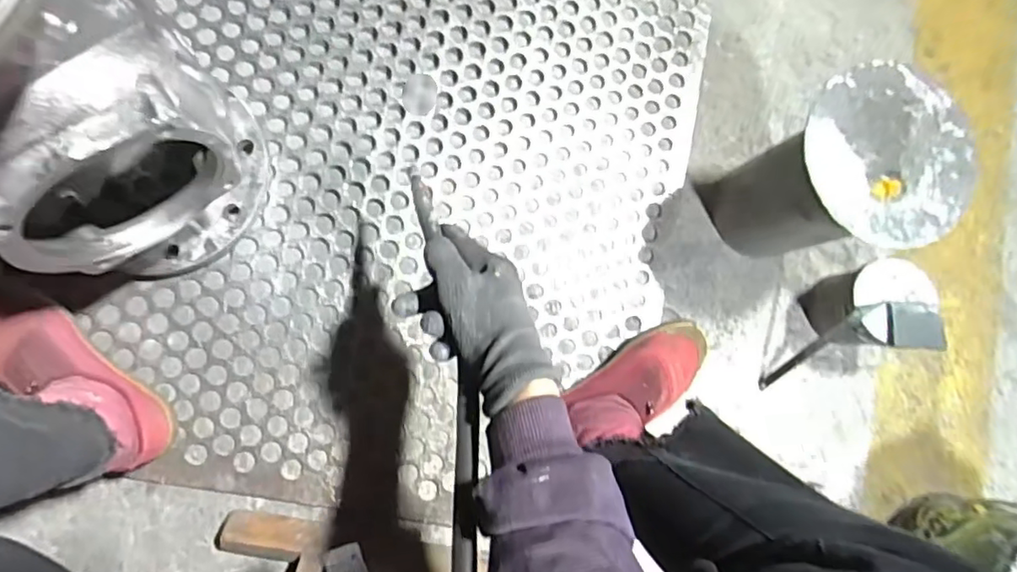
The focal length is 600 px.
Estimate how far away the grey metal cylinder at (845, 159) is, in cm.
57.9
